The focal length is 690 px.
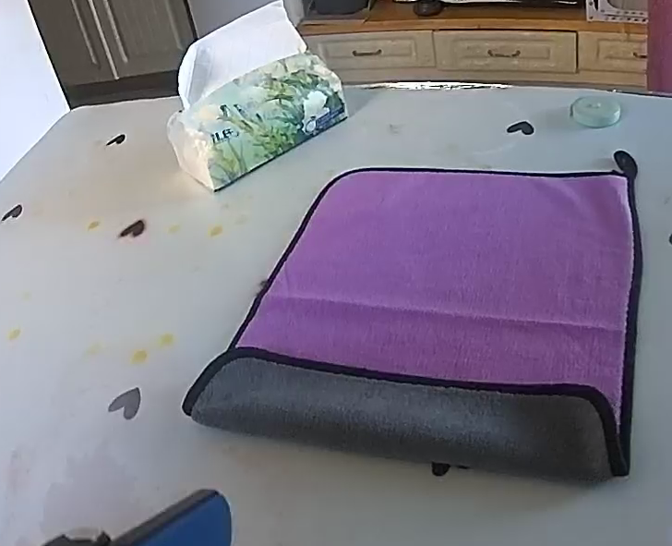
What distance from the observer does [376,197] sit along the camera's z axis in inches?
24.64

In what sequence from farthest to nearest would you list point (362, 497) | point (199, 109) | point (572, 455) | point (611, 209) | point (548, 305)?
1. point (199, 109)
2. point (611, 209)
3. point (548, 305)
4. point (362, 497)
5. point (572, 455)

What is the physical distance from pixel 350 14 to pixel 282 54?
5.845 ft

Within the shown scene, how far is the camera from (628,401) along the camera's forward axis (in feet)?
1.331

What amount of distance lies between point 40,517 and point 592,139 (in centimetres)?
59.0

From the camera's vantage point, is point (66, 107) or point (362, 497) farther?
point (66, 107)

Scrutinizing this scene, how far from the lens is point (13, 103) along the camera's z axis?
1.332m

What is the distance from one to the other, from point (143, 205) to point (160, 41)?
2.170 m

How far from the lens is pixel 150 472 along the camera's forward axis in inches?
17.83

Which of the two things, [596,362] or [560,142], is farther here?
[560,142]

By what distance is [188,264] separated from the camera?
0.617m

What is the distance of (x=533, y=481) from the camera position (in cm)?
38.4

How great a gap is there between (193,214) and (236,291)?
0.142 m

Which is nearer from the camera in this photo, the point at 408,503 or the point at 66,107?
the point at 408,503

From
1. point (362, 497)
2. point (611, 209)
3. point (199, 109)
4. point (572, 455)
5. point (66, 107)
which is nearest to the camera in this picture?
point (572, 455)

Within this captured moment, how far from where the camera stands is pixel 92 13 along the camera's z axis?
262.2cm

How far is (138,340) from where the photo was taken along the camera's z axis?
0.558m

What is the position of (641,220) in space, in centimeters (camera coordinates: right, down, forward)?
(25.3, -4.7, 53.4)

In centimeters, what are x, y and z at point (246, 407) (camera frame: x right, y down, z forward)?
(-6.1, 8.9, 45.4)

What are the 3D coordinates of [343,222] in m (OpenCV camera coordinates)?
(0.006, -0.045, 0.607)

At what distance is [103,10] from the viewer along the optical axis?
102.52 inches

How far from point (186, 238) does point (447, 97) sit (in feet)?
1.073

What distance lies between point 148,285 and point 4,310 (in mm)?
170
